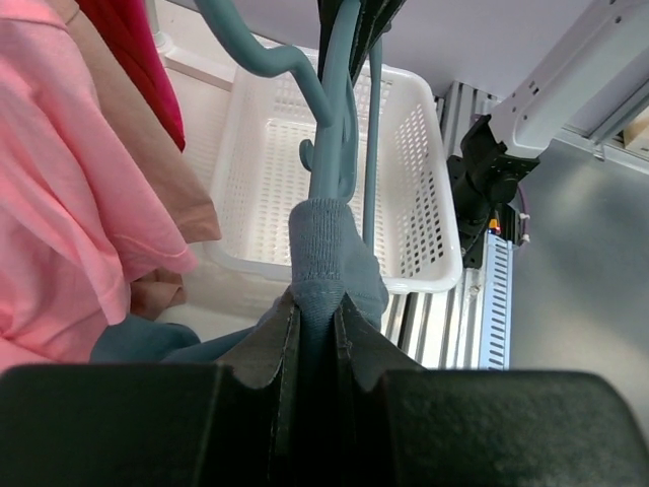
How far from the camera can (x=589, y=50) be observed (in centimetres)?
34.6

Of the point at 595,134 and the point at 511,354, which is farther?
the point at 595,134

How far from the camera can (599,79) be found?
1.195 feet

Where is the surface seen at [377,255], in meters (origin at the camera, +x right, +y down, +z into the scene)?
(0.068, 0.010, 0.520)

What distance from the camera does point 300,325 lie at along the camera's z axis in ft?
0.37

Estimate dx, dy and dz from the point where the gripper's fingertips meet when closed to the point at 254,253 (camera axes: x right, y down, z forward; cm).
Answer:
(-8.6, -1.2, 33.4)

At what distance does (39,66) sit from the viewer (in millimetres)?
169

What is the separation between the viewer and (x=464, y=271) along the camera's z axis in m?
0.54

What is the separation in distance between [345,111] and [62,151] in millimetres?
153

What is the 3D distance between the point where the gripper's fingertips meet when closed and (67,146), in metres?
0.16

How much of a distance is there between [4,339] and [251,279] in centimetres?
23.1

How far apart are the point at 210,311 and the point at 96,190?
231mm

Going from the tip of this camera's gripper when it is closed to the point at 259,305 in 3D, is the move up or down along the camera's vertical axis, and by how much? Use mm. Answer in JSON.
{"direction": "down", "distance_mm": 48}

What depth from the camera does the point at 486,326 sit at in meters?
0.50

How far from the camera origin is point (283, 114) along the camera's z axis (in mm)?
597

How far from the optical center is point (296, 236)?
0.12 meters

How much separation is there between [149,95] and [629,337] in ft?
2.20

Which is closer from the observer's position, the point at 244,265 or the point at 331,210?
the point at 331,210

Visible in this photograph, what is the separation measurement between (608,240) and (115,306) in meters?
0.70

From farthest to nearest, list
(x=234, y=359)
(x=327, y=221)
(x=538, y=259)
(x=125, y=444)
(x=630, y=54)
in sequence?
(x=538, y=259) → (x=630, y=54) → (x=327, y=221) → (x=234, y=359) → (x=125, y=444)

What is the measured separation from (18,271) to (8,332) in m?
0.08

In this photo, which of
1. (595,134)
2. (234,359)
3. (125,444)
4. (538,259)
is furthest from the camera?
(595,134)

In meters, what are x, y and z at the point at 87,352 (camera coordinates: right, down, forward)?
(-0.235, 0.104, 0.385)

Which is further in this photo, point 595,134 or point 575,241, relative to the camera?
point 595,134

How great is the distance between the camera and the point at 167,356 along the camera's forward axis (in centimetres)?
34.3

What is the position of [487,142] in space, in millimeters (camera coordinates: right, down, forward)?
(192, -125, 469)

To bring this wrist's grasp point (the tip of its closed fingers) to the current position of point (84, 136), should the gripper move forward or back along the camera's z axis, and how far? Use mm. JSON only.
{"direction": "forward", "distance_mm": 49}
